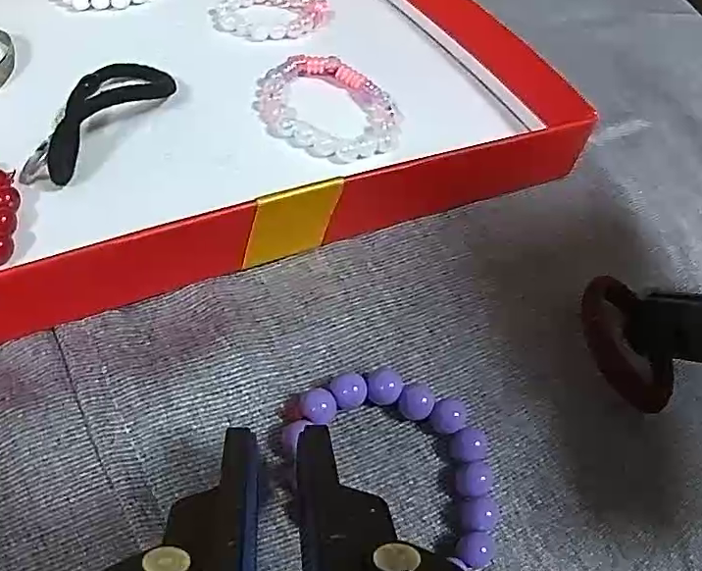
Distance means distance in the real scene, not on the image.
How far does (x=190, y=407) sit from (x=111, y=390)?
0.82 inches

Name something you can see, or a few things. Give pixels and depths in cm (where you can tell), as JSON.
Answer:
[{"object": "purple bead bracelet", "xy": [440, 451]}, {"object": "red tray", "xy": [298, 231], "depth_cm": 16.9}, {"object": "black hair tie", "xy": [69, 143]}]

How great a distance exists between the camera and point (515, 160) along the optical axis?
201mm

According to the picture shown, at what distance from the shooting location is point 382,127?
0.218 meters

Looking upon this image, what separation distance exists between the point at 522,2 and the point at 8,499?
0.388 m

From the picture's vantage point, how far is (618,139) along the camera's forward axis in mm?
267

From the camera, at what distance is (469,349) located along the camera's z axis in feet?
0.568

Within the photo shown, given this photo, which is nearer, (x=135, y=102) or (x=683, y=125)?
(x=135, y=102)

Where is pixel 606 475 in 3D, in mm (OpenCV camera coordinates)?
(76, 54, 159)

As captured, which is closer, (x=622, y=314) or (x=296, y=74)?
(x=622, y=314)

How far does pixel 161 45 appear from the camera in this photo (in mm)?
229

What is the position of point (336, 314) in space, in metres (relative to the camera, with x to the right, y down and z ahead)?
(-0.004, 0.008, 0.170)

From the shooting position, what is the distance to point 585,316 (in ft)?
0.622

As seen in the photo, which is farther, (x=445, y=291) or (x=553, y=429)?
(x=445, y=291)

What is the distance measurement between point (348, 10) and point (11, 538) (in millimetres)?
265

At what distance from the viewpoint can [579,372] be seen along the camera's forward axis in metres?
0.178

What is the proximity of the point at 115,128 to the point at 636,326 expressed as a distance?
0.623 feet

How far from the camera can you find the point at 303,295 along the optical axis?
172 mm
